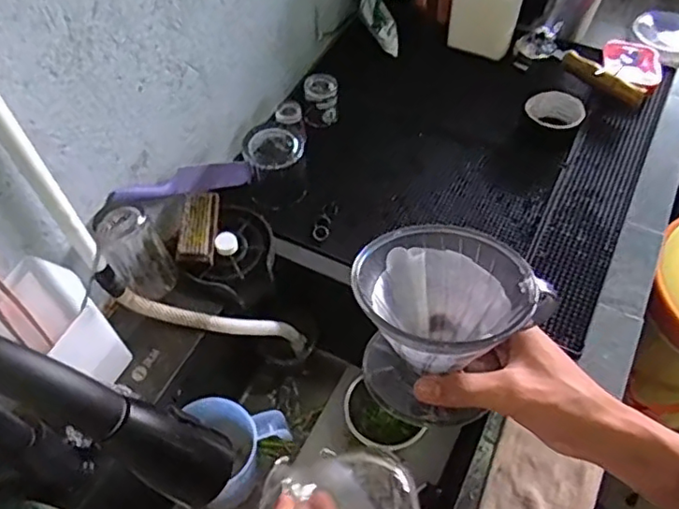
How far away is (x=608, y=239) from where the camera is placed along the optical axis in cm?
81.7

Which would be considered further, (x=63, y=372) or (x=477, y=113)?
(x=477, y=113)

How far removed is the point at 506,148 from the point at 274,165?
36.3 cm

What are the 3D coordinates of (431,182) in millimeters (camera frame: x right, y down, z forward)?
(132, -103, 863)

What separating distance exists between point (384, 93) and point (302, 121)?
0.15 meters

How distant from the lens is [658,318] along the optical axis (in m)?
0.92

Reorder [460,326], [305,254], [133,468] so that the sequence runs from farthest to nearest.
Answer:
[305,254] > [460,326] > [133,468]

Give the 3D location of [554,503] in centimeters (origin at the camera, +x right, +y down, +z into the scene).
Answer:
(22.1, 25.7, 61.8)

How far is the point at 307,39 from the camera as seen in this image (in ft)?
3.14

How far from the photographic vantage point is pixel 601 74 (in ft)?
3.04

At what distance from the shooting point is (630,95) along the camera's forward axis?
929mm

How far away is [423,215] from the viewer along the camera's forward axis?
840 mm

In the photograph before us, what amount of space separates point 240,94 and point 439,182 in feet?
1.02

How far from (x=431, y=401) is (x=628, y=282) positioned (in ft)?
1.65

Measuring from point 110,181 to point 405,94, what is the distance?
1.587ft

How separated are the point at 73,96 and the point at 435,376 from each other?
440 millimetres

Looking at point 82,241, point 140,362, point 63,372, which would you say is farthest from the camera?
point 140,362

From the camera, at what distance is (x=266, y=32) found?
859 millimetres

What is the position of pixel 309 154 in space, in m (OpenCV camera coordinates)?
(-0.044, -0.145, 0.875)

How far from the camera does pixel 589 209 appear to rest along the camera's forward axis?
84.4cm

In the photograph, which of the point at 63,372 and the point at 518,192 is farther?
the point at 518,192

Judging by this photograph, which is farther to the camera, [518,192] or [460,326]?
[518,192]

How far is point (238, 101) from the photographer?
2.815 feet
